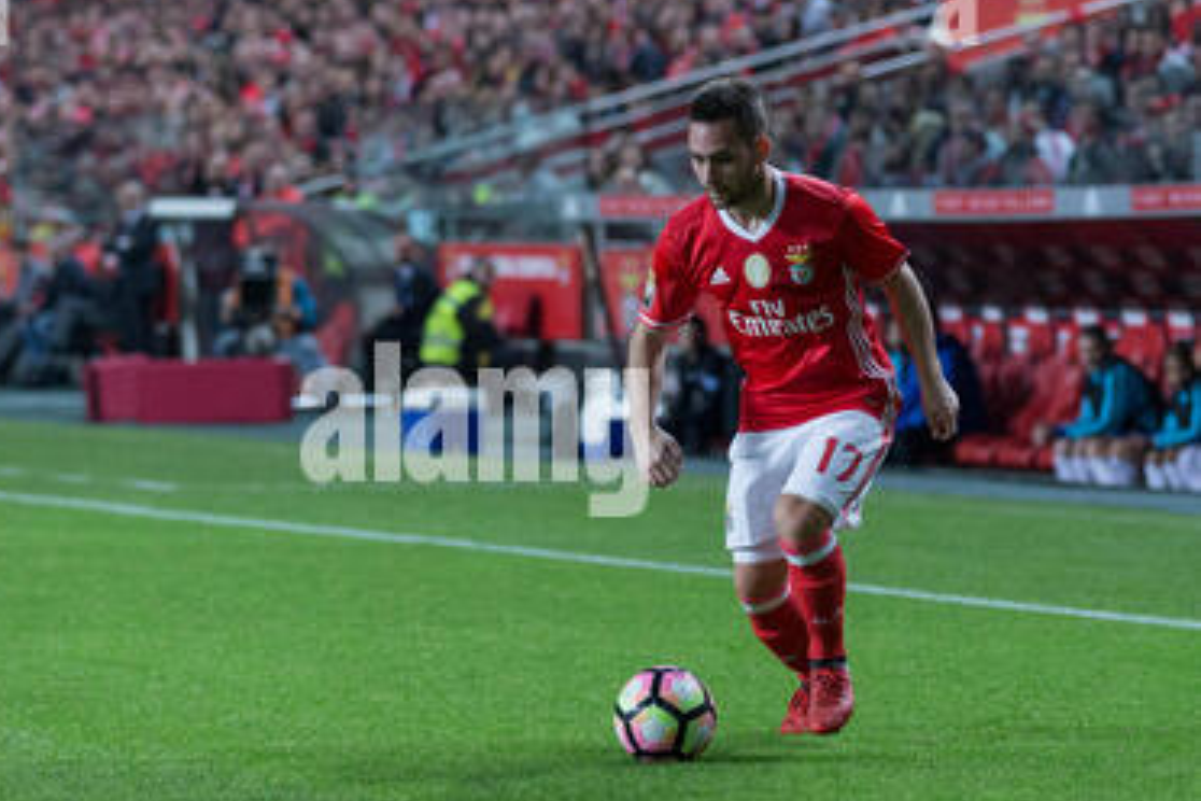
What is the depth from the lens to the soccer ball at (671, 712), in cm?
815.6
